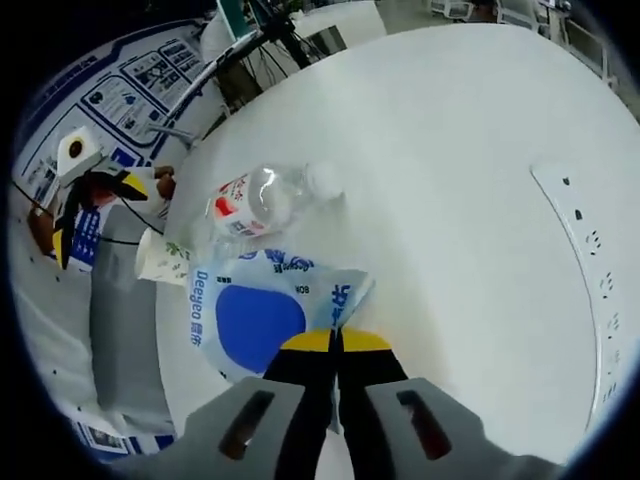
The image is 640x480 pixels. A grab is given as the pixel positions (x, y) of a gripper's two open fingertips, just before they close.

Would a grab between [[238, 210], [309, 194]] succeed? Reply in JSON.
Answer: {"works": false, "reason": "too_narrow"}

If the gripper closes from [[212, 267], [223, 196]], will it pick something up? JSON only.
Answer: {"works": false, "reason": "slips"}

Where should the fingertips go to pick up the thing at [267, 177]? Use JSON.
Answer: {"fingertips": [[238, 250], [280, 169]]}

